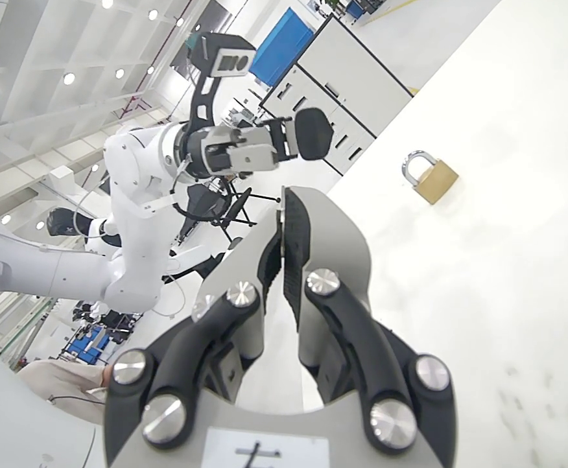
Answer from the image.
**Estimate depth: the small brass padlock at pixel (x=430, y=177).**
14.1 inches

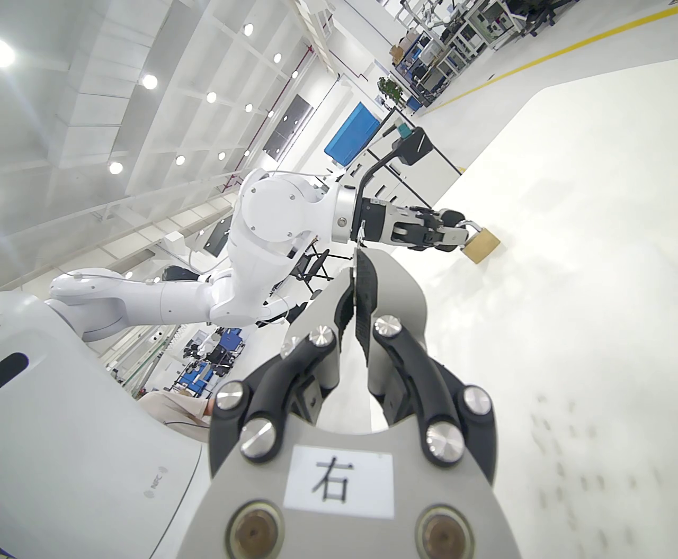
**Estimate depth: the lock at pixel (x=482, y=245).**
13.6 inches

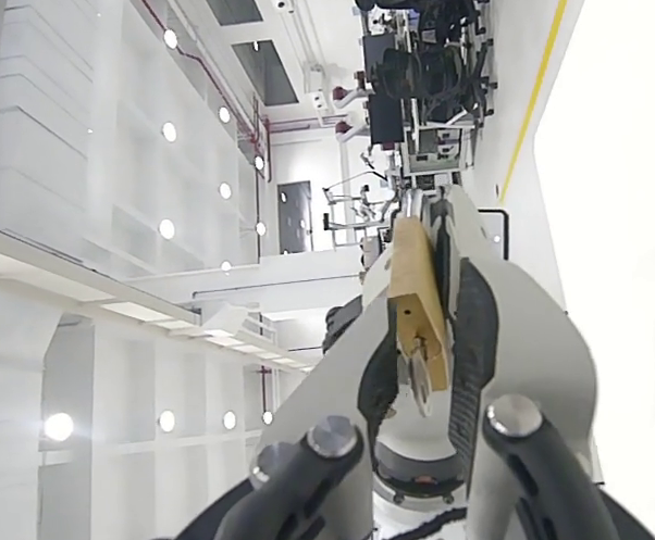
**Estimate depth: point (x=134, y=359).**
198.3 inches

